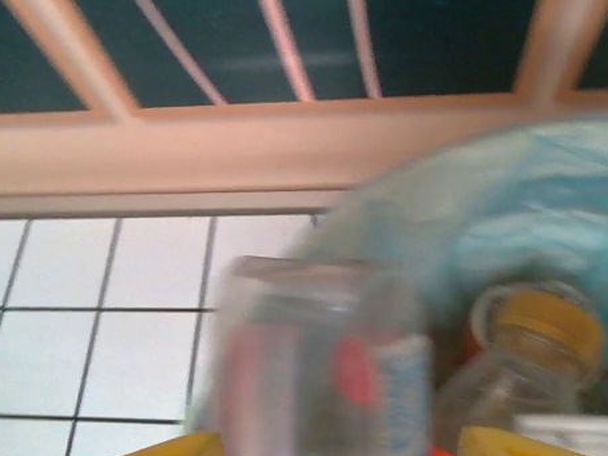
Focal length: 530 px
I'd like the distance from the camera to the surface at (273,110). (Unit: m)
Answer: That's 0.449 m.
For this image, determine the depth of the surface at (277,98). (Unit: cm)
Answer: The surface at (277,98) sits about 43.5 cm away.
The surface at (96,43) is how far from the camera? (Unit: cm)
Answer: About 39.8 cm.
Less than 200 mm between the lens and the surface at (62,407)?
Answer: No
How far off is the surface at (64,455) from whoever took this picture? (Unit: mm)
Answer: I'd say 444 mm.
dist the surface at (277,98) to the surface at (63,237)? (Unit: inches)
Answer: That's roughly 10.8 in.
